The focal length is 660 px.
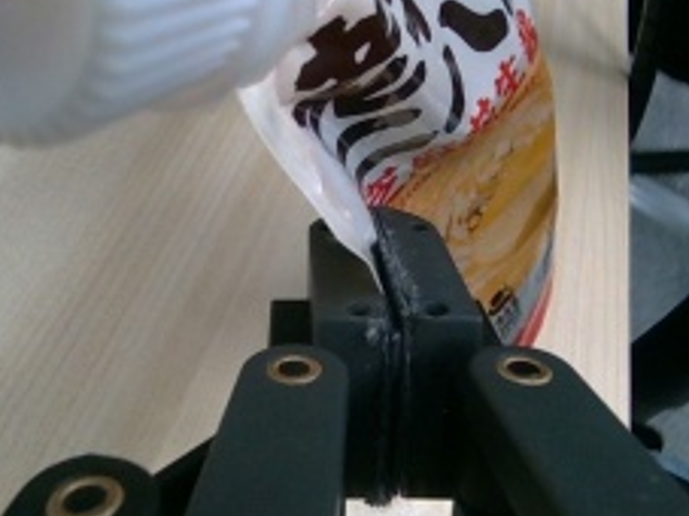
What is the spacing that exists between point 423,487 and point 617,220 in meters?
0.192

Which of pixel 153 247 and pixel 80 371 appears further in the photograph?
pixel 153 247

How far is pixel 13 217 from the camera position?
14.9 cm

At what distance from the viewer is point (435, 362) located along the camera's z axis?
0.083 m

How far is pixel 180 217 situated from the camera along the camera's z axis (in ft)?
0.554

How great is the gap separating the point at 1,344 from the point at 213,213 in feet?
0.200

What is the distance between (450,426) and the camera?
0.085m

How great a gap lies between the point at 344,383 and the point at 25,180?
11.8 centimetres

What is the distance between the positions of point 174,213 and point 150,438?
5.7 cm

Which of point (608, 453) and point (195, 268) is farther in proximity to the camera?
point (195, 268)

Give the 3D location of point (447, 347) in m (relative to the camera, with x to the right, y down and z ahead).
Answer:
(0.013, 0.011, 0.083)

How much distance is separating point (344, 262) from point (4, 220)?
0.091 m

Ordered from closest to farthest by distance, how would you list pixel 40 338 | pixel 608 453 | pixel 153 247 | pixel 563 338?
pixel 608 453
pixel 40 338
pixel 153 247
pixel 563 338

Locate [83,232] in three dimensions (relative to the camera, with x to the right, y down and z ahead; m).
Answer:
(-0.063, -0.006, 0.155)

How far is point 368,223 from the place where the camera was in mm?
109

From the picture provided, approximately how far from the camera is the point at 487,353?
78 millimetres

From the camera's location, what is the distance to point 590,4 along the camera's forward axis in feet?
1.053

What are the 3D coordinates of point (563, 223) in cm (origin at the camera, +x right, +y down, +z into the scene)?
(7.6, -1.2, 23.4)

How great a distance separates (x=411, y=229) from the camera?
0.114m

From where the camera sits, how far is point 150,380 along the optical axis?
14.7cm

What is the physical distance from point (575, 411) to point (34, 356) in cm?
11.3

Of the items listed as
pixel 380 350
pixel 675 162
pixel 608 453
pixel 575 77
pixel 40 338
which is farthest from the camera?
pixel 675 162

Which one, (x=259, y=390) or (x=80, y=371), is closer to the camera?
(x=259, y=390)
